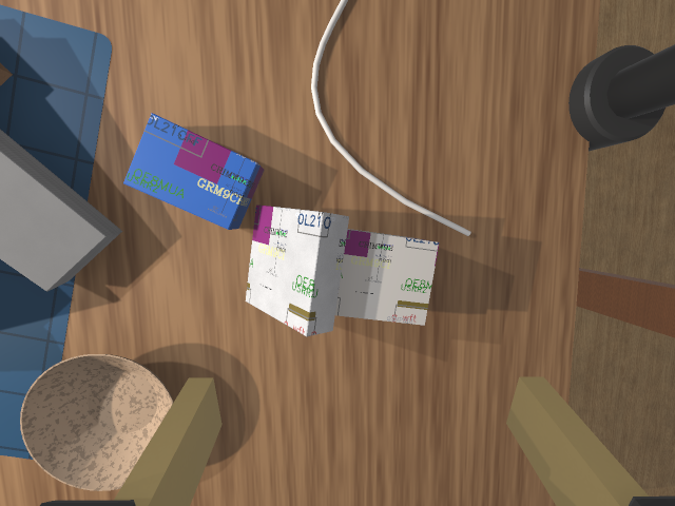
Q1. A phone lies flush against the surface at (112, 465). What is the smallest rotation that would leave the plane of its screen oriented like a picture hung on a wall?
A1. about 45 deg

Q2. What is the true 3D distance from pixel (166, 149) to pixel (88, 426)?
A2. about 0.28 m

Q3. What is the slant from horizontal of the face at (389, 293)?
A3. about 0 deg

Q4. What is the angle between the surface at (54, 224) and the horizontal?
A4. about 10 deg

